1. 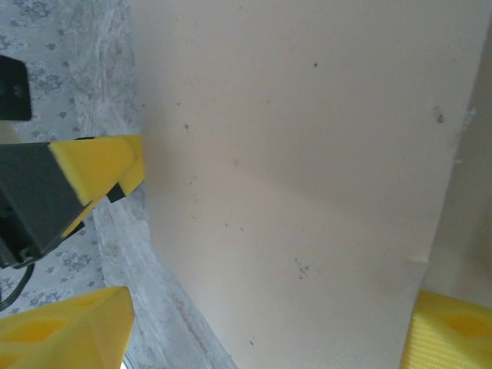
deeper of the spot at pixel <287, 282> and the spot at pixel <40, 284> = the spot at pixel <40, 284>
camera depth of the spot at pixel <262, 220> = 11.1 cm
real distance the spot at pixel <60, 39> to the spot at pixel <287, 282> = 61.5 cm
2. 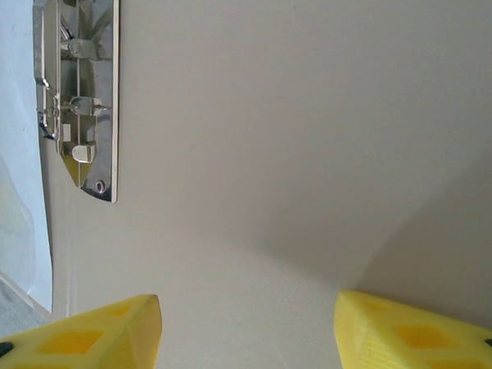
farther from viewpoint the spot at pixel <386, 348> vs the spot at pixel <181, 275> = the spot at pixel <181, 275>
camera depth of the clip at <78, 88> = 15.1 cm
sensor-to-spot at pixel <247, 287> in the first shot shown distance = 12.8 cm
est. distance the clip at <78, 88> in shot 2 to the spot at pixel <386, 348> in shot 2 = 16.0 cm
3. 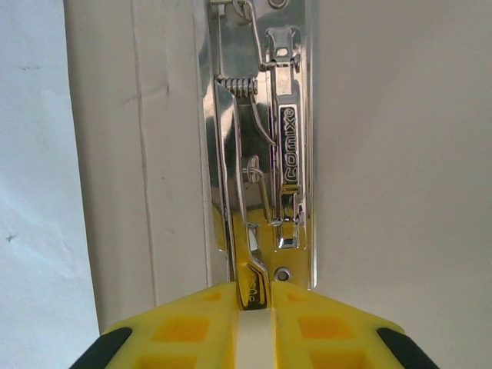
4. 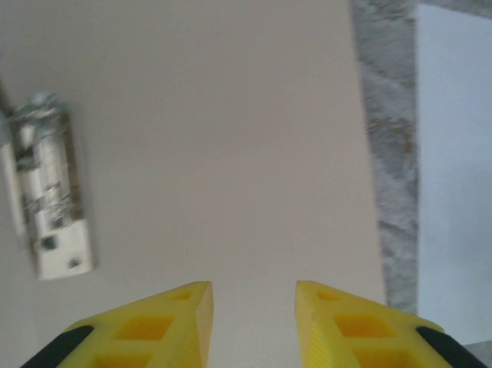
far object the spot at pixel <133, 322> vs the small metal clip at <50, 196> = the small metal clip at <50, 196>
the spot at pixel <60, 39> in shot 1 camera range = 52.5 cm
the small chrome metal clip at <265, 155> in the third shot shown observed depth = 9.3 cm
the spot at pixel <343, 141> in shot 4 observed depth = 23.0 cm
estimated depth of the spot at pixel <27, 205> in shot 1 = 14.8 cm
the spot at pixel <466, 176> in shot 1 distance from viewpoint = 9.8 cm
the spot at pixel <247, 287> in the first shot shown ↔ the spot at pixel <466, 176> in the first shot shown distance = 9.1 cm
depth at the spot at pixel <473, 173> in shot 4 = 27.0 cm
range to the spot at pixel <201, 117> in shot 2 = 11.4 cm
